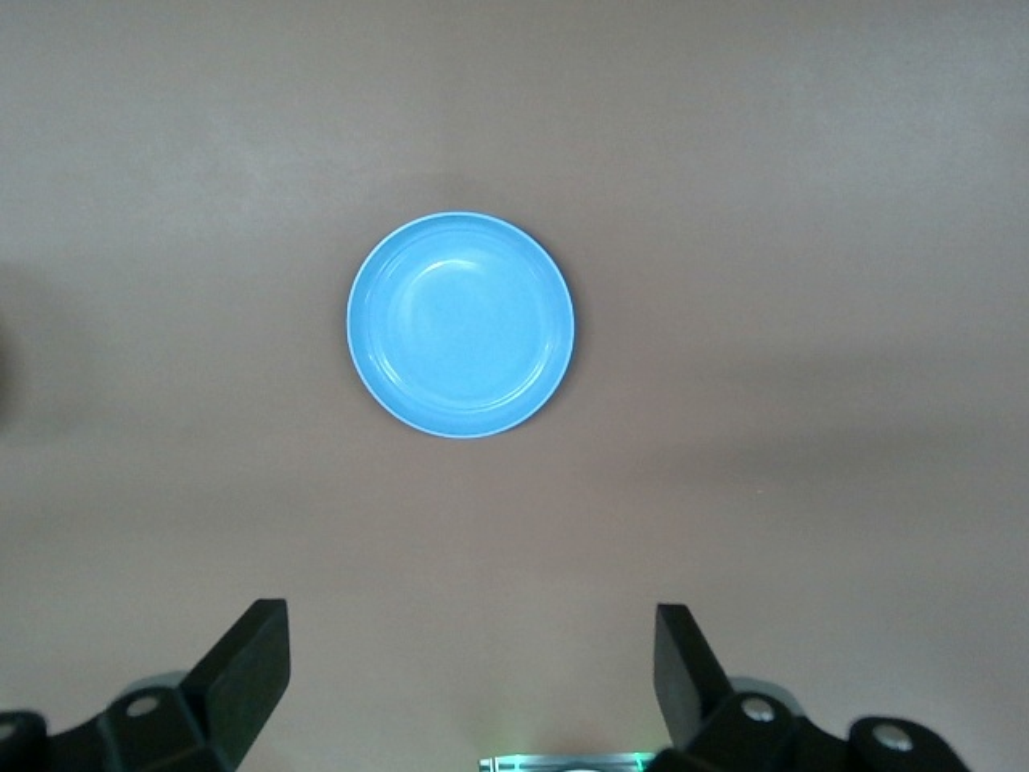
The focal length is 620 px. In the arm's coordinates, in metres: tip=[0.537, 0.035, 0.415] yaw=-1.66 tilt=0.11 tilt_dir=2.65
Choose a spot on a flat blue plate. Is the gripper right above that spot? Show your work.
Flat blue plate: pixel (462, 325)
Going straight down, the gripper lands at: (521, 356)
Offset right in the picture ≈ -0.054 m
Offset up in the picture ≈ 0.027 m
Picture right, in the arm's axes = (cos(yaw), sin(yaw)) = (cos(-1.66), sin(-1.66)) = (-0.089, -0.996)
Picture up, in the arm's axes = (-sin(yaw), cos(yaw)) = (0.996, -0.089)
Move = offset right × picture right + offset up × picture up = -0.054 × (-0.089, -0.996) + 0.027 × (0.996, -0.089) = (0.032, 0.051) m
Goal = tip + move = (0.537, 0.035) + (0.032, 0.051) = (0.569, 0.086) m
Distance to move = √(0.032² + 0.051²) = 0.060 m
Lined up (within 0.02 m)? 0.060 ≥ 0.02, so no
